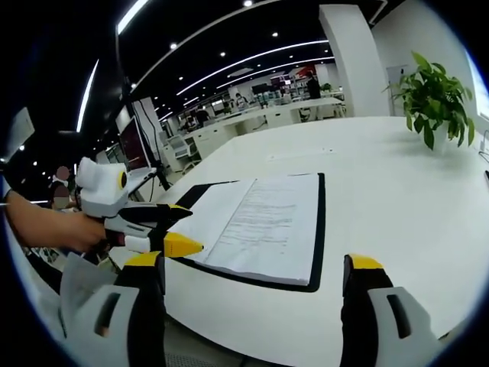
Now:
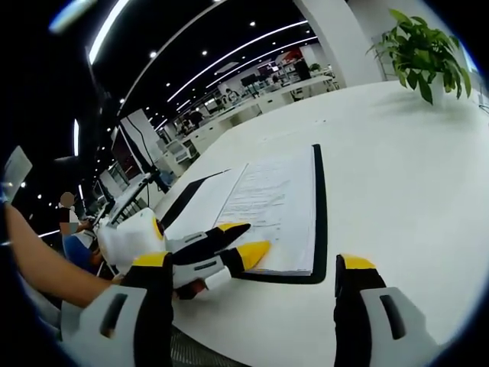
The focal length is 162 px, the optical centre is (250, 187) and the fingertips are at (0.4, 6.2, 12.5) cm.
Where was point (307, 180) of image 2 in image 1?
[312, 207]
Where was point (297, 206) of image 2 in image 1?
[302, 229]
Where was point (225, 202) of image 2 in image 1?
[233, 213]
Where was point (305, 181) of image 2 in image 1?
[309, 207]
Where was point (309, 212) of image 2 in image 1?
[311, 234]
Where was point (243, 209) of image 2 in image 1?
[250, 222]
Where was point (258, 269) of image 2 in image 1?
[264, 276]
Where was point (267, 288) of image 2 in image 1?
[269, 293]
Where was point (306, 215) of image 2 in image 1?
[308, 237]
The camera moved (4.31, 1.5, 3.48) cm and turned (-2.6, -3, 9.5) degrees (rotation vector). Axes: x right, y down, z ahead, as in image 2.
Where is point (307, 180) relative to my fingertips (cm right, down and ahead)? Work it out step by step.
Match in image 1: (312, 207)
Lens distortion: too large to triangulate
Depth ≈ 26.9 cm
Right of the camera ≈ 9.9 cm
Down from the camera ≈ -1.3 cm
Offset = (right, down, depth) − fingertips = (9.9, -1.3, 26.9) − (0.4, 6.2, 12.5) = (9.5, -7.5, 14.4) cm
Would the fingertips close on that exact spot? no
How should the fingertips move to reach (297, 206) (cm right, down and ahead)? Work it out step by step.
Match in image 1: (302, 229)
Lens distortion: too large to triangulate
Depth ≈ 23.2 cm
Right of the camera ≈ 7.0 cm
Down from the camera ≈ 2.8 cm
Offset = (right, down, depth) − fingertips = (7.0, 2.8, 23.2) − (0.4, 6.2, 12.5) = (6.6, -3.4, 10.7) cm
Would the fingertips close on that exact spot? no
